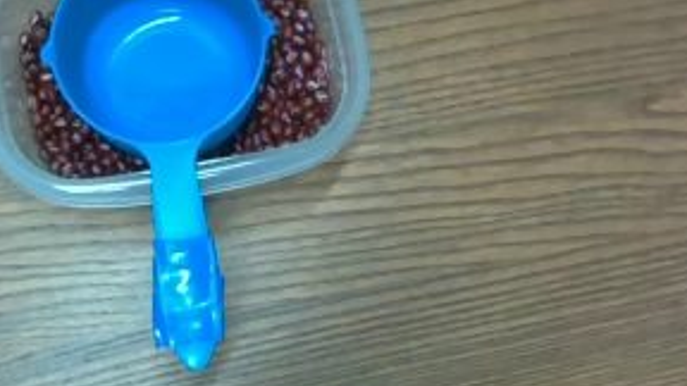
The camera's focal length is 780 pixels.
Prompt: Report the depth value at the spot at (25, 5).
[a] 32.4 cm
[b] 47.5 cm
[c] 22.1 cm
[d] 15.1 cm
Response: a

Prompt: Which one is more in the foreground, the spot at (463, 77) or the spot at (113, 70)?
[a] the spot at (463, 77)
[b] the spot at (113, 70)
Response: b

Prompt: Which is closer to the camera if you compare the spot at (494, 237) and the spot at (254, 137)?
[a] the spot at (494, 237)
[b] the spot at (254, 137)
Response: b

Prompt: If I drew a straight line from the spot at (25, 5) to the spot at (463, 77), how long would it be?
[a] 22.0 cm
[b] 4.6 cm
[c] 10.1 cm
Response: a

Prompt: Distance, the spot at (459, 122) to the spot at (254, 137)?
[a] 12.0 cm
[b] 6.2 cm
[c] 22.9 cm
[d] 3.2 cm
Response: a

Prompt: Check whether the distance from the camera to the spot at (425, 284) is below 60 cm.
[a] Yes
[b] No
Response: a

